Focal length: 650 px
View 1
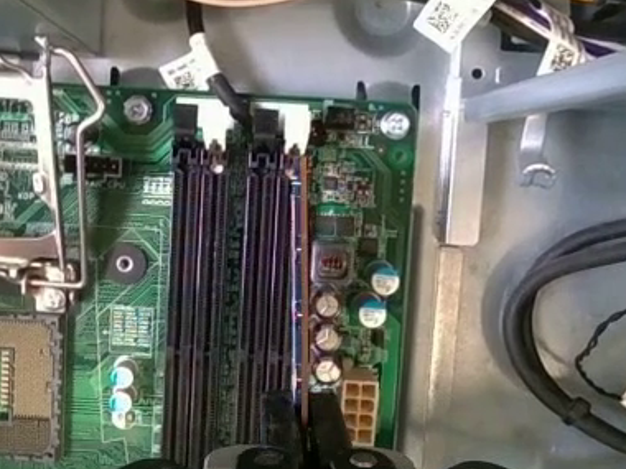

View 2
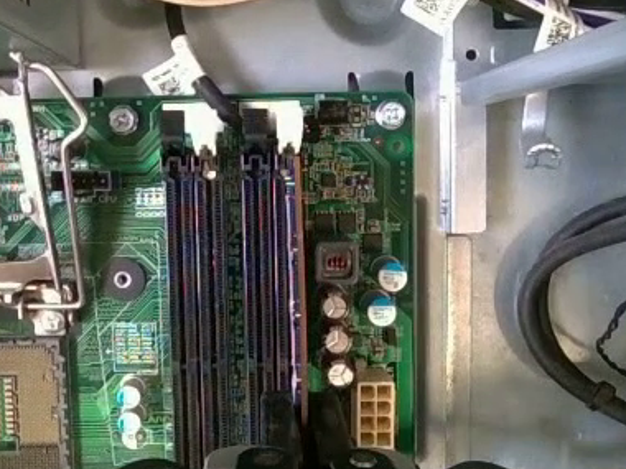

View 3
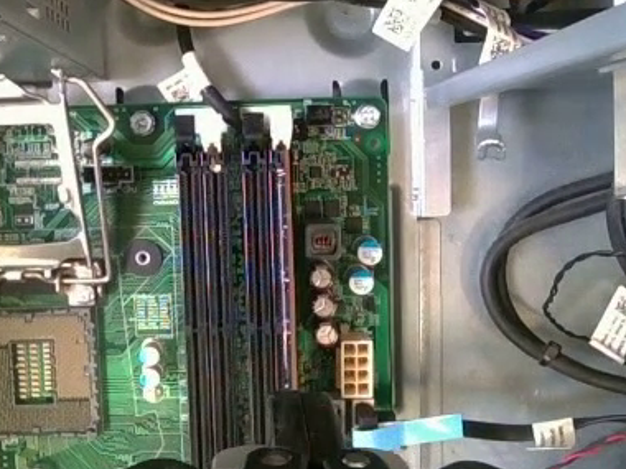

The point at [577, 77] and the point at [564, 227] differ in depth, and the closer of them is the point at [577, 77].
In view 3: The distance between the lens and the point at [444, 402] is 242mm.
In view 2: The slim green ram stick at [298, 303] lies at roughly 167mm from the camera.
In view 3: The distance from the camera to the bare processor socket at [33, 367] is 209mm.
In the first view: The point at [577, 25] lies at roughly 167mm from the camera.
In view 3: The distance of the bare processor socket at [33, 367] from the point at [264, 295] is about 80mm.
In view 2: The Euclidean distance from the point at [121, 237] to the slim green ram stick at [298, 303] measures 52mm.
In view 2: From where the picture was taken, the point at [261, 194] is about 164mm away.
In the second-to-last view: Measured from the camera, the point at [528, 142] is 179mm away.
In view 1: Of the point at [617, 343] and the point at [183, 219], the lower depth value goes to the point at [183, 219].
